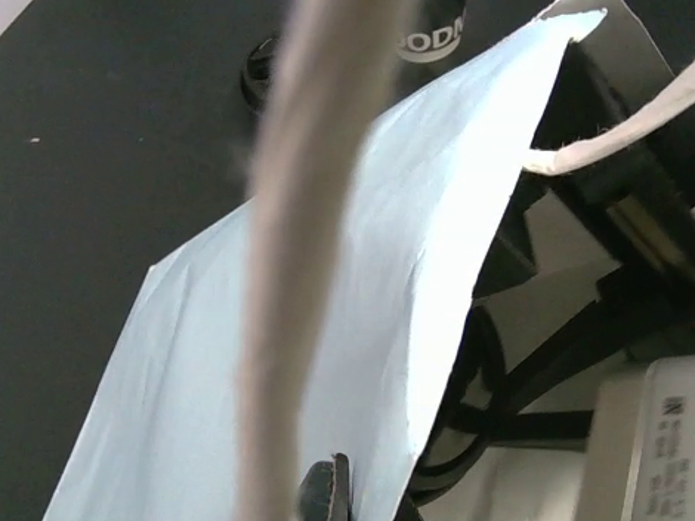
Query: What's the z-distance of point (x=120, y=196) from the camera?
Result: The depth is 19.0 inches.
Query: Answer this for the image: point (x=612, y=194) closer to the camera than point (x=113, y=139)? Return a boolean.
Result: True
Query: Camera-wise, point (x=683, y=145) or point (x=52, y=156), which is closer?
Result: Point (x=683, y=145), it seems.
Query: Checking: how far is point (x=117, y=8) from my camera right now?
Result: I'd estimate 25.6 inches.
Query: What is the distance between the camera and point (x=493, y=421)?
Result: Around 8.0 inches.
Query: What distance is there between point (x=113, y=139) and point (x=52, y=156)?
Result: Around 2.3 inches.
